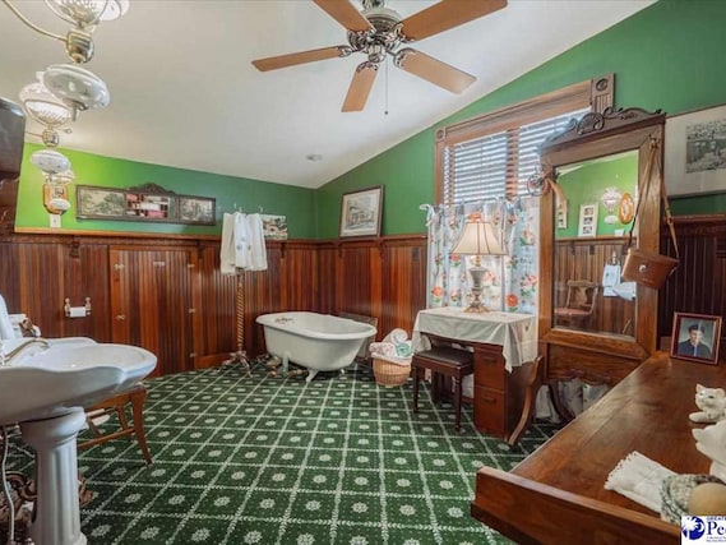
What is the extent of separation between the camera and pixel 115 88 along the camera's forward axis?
102 inches

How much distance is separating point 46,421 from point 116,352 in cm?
38

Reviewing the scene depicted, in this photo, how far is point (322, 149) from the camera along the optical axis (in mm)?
4080

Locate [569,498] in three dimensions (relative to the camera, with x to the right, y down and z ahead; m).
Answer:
(0.40, 0.44, 0.69)

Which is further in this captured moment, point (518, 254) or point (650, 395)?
point (518, 254)

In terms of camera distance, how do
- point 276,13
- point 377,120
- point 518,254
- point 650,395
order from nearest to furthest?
point 650,395
point 276,13
point 518,254
point 377,120

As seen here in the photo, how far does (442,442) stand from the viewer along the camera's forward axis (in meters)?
2.54

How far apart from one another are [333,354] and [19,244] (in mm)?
3104

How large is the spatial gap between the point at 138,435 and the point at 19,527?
0.72 m

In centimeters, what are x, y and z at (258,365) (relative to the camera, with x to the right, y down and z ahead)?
(-131, 117, 440)

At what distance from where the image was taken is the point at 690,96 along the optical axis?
84.0 inches

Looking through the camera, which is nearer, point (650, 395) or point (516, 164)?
point (650, 395)

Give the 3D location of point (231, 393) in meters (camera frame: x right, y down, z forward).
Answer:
(-1.30, 1.19, 3.46)

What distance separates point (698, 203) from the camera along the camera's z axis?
6.76ft

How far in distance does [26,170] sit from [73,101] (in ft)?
10.1

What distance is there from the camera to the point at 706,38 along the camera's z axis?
81.8 inches

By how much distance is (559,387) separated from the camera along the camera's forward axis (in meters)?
2.78

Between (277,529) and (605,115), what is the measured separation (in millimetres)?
2738

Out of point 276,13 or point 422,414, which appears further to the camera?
point 422,414

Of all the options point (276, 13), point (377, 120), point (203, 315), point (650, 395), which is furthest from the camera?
point (203, 315)

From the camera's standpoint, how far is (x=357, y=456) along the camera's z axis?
235 cm

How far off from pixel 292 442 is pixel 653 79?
3.42m

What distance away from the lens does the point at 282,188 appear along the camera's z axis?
5005 millimetres
